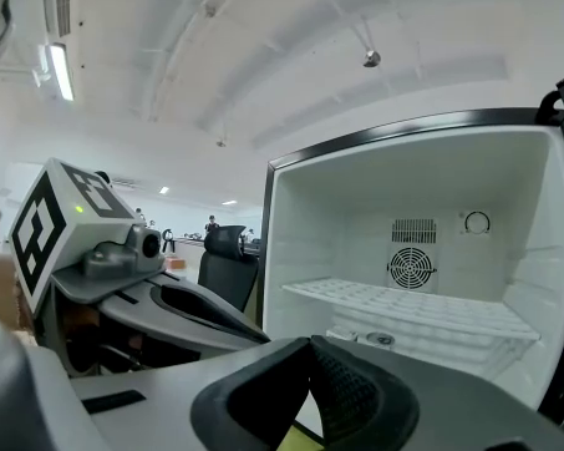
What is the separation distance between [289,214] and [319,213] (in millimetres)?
80

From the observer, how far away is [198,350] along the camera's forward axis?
3.45 inches

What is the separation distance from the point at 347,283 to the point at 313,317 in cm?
10.4

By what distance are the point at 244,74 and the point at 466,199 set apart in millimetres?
3261

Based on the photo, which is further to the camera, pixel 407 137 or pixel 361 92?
pixel 361 92

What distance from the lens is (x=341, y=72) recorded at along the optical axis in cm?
206.5

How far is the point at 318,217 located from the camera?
0.38 m

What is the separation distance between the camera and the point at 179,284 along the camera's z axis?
145mm

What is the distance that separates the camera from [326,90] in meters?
2.43

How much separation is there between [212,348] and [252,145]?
13.819 feet

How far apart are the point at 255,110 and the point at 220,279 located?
319.6 centimetres

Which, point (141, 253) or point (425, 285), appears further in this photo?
point (425, 285)

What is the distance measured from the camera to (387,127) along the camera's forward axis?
0.593ft

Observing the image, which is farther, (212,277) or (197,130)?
(197,130)

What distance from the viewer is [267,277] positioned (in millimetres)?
305

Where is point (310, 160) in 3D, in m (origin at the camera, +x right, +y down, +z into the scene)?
(0.040, -0.095, 0.264)

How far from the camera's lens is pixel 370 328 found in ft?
1.13

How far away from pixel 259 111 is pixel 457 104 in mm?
3025

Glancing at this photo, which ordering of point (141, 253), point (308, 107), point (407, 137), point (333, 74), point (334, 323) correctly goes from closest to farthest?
point (141, 253), point (407, 137), point (334, 323), point (333, 74), point (308, 107)

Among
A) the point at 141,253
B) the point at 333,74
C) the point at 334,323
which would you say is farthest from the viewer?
the point at 333,74

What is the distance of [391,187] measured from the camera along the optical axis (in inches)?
10.94

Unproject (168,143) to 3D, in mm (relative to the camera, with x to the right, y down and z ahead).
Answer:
(-2502, -1791, 3787)

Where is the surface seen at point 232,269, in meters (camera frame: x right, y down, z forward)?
(-0.252, 0.217, 0.921)
